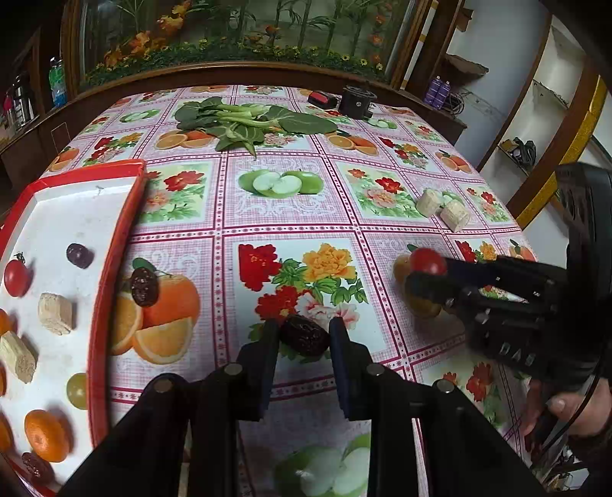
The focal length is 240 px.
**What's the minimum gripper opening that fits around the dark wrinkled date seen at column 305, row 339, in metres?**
0.018 metres.

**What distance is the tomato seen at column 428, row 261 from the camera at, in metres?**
0.151 metres.

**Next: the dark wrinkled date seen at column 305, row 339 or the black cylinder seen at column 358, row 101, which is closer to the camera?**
The dark wrinkled date.

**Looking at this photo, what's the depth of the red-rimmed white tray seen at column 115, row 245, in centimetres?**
12.2 centimetres.

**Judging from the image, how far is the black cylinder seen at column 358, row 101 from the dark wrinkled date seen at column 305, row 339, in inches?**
17.8 inches.

